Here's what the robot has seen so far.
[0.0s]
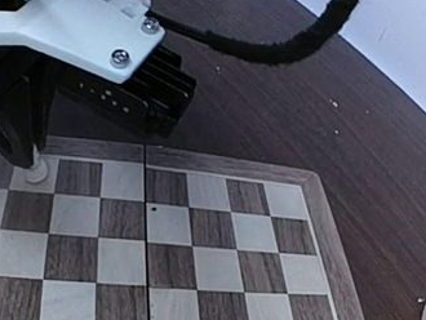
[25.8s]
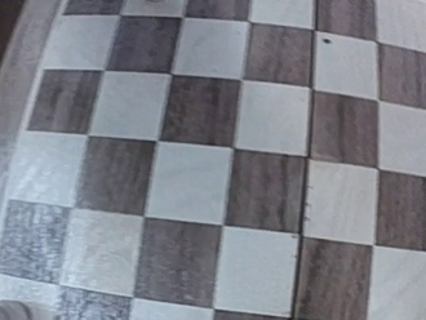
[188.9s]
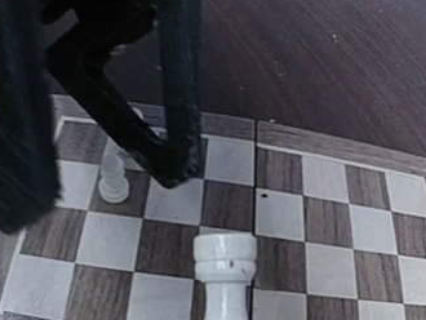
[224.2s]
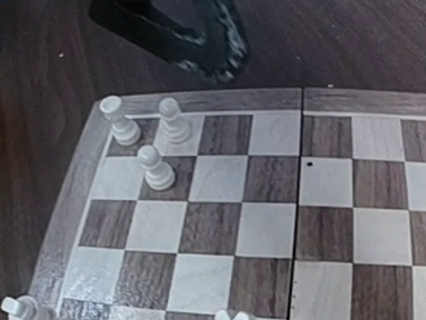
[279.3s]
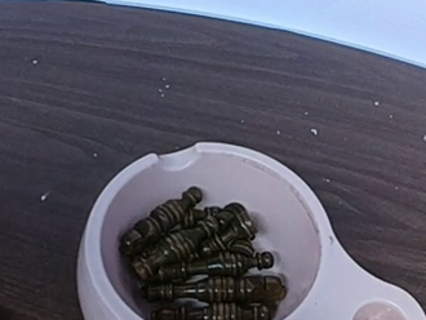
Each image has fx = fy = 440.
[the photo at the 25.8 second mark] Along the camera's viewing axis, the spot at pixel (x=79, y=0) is 20.0 centimeters out.
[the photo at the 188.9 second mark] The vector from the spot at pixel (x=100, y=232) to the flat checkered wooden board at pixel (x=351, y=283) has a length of 13.5 centimeters.
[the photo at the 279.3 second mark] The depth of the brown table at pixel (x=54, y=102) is 37.5 centimeters.
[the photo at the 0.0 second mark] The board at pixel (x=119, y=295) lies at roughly 22.7 centimeters from the camera.
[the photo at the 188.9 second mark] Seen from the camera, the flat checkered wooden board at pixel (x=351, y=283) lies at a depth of 22.0 centimeters.
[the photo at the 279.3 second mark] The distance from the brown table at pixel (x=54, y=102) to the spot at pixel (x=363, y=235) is 28.1 centimeters.
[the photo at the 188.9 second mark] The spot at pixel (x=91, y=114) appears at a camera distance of 15.3 centimeters.
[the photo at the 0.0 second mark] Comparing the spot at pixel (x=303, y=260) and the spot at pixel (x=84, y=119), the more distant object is the spot at pixel (x=84, y=119).
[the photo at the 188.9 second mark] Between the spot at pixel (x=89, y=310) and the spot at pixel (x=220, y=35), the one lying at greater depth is the spot at pixel (x=220, y=35).
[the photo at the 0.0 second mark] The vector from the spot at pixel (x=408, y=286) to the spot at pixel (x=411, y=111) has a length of 30.7 centimeters.
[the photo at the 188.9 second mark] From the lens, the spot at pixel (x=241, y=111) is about 32.3 centimeters away.
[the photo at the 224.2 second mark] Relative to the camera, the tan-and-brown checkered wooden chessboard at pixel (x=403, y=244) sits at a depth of 19.7 centimeters.
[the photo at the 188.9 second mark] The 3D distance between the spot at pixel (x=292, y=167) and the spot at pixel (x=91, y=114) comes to 14.4 centimeters.
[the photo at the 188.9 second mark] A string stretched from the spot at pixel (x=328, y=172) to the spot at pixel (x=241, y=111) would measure 8.7 centimeters.
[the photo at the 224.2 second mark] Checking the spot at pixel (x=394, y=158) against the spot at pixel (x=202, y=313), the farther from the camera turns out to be the spot at pixel (x=394, y=158).
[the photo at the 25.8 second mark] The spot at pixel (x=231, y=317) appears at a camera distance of 14.9 centimeters.
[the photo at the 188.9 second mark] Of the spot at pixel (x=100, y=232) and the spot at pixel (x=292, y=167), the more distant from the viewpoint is the spot at pixel (x=292, y=167).
